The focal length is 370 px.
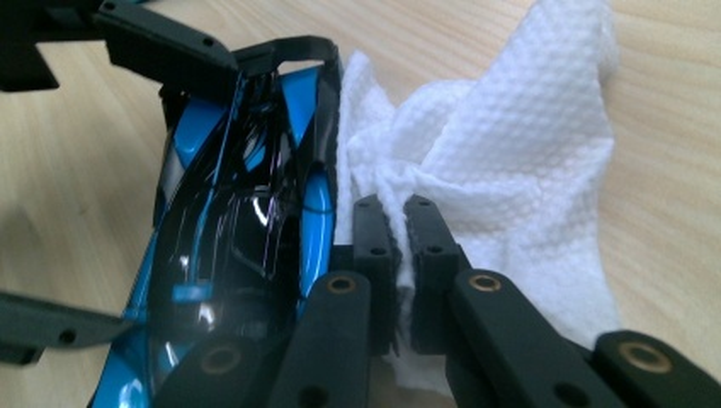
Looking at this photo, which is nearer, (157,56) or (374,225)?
(374,225)

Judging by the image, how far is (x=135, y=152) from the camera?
17.3cm

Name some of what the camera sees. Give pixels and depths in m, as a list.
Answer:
- crumpled white embossed paper wipe (509, 160): 0.093 m

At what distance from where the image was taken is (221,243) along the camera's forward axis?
92mm

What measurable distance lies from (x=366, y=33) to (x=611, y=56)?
9.7 centimetres

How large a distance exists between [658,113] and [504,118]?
0.061 metres

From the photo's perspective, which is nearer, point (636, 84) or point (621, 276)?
point (621, 276)

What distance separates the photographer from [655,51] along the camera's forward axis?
12.2 centimetres

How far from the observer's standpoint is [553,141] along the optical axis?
0.297 feet

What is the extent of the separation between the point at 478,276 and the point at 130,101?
0.203 m

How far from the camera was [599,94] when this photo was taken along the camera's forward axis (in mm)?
87

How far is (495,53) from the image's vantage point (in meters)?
0.141

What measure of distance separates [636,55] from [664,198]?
5.4cm

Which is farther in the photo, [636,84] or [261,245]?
[636,84]

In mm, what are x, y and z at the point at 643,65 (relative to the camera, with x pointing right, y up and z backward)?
(94, 46, -121)

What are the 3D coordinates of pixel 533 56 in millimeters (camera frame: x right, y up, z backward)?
(41, 35, -87)

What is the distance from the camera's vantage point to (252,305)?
82 mm

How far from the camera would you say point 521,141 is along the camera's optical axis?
91 mm
